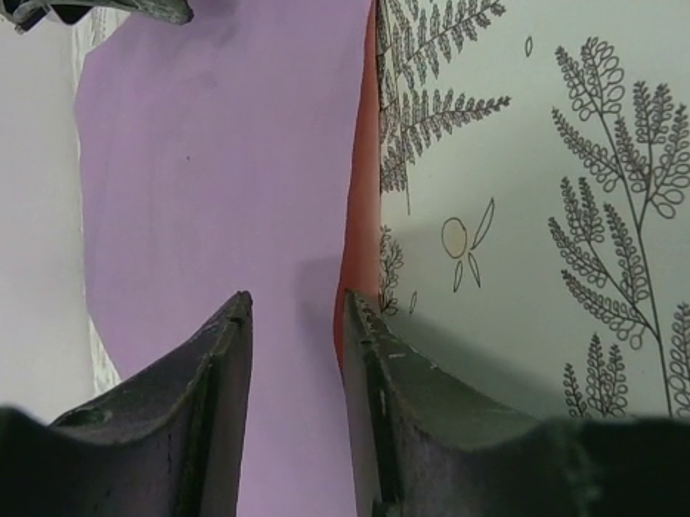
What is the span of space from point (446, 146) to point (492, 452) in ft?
0.297

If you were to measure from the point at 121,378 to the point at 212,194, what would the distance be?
10.23 inches

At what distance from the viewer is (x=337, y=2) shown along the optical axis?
0.157m

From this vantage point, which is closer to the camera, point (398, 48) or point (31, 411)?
point (398, 48)

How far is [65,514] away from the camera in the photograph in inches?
1.61

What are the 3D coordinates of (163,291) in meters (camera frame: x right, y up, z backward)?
(-0.107, -0.020, -0.337)

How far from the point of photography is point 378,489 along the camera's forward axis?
3.23 inches

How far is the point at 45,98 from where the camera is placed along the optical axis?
63.9cm

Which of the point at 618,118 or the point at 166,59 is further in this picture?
the point at 166,59

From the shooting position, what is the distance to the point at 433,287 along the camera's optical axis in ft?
0.437

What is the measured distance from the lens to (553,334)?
0.350 feet

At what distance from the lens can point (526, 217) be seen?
109mm

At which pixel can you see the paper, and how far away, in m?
(223,141), 0.240 m

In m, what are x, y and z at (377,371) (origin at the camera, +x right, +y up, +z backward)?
(0.005, -0.018, -0.094)

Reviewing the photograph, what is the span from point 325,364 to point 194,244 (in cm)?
13.1

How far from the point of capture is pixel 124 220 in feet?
1.343

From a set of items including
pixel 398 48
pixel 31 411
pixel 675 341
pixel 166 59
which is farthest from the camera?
pixel 31 411

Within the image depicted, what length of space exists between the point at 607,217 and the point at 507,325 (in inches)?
1.18
